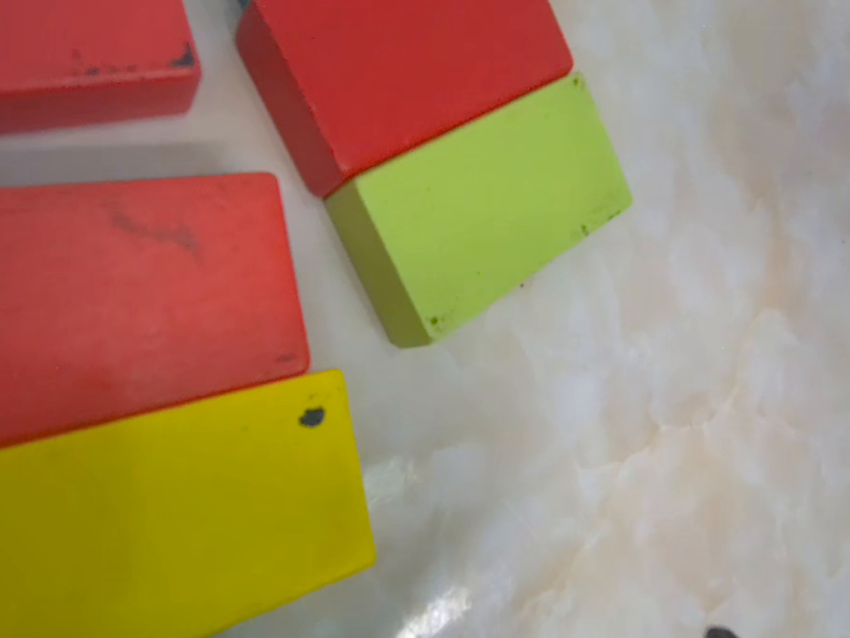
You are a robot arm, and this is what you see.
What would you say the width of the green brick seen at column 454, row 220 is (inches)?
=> 1.1 in
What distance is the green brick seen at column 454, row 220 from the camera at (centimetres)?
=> 10.6 cm
